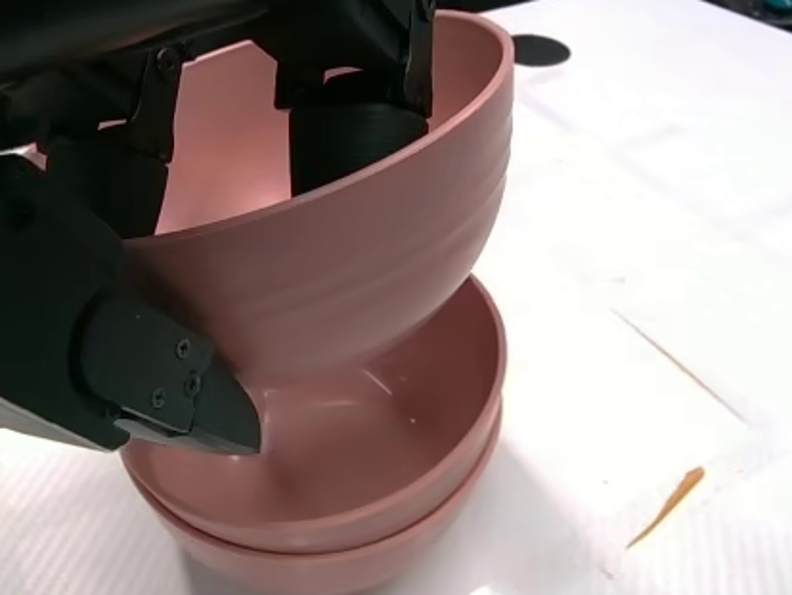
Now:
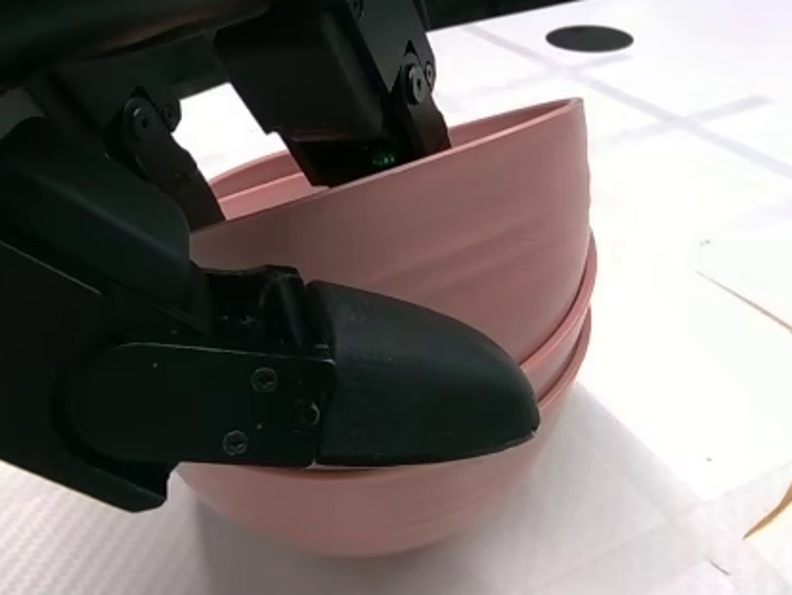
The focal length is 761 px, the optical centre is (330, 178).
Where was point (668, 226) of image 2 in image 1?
[589, 261]
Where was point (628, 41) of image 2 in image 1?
[565, 54]
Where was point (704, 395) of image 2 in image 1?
[607, 425]
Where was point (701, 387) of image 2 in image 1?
[605, 418]
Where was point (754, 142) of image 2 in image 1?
[668, 173]
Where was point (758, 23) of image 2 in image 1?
[683, 38]
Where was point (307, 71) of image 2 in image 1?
moved
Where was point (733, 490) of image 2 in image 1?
[622, 509]
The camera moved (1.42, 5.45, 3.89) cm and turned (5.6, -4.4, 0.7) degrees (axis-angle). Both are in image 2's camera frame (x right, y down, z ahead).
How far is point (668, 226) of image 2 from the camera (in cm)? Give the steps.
In image 1: (589, 261)
Lens distortion: small
Corrected for the turn = (589, 261) rotated by (-5.6, 4.4, -0.7) degrees = (662, 337)
Disparity in y = 337 − 226 = 111 px
Pixels from centre = 337 − 178 = 159 px
Depth = (focal length × move down − pixels from centre × move ahead) ÷ disparity = (761 × 5.45 − 159 × 3.89) ÷ 111 = (4147.45 − 618.51) ÷ 111 = 3528.94 ÷ 111 = 31.8 cm
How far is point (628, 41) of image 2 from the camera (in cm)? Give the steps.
In image 1: (565, 54)
Lens distortion: small
Corrected for the turn = (565, 54) rotated by (-5.6, 4.4, -0.7) degrees = (627, 124)
Disparity in y = 124 − 41 = 83 px
Pixels from centre = 124 − 178 = -54 px
Depth = (focal length × move down − pixels from centre × move ahead) ÷ disparity = (761 × 5.45 − (-54) × 3.89) ÷ 83 = (4147.45 − (-210.06)) ÷ 83 = 4357.51 ÷ 83 = 52.5 cm
